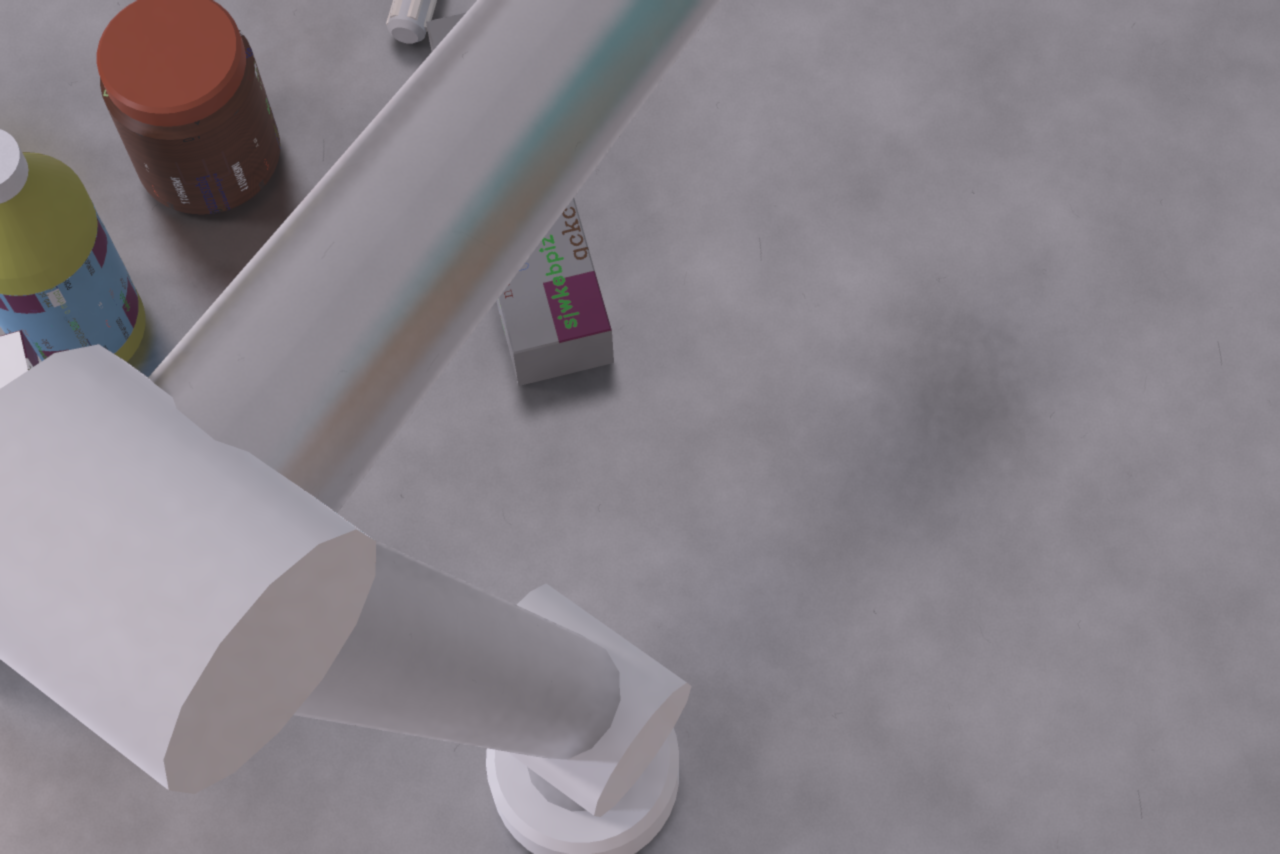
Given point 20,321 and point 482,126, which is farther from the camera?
point 20,321

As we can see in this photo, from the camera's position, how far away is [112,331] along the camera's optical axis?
99.8 centimetres

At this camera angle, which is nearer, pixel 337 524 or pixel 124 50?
pixel 337 524

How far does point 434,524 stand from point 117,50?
0.261 meters

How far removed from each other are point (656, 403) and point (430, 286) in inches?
21.72

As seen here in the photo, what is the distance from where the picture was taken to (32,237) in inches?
35.99

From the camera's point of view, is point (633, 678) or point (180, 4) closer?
point (633, 678)

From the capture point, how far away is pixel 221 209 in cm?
105.0

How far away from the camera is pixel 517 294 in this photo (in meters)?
0.996

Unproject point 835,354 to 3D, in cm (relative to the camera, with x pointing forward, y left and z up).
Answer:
(102.2, -9.3, 3.5)

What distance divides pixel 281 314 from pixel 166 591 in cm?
7.4

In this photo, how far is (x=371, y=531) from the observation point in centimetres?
99.0

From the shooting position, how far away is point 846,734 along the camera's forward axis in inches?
37.30

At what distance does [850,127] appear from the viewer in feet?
3.516

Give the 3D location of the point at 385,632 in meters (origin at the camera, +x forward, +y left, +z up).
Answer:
(0.511, 0.061, -0.049)

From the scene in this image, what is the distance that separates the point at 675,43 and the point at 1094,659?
502mm

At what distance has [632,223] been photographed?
1.052m

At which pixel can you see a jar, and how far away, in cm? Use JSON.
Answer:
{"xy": [188, 104], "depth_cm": 97.2}
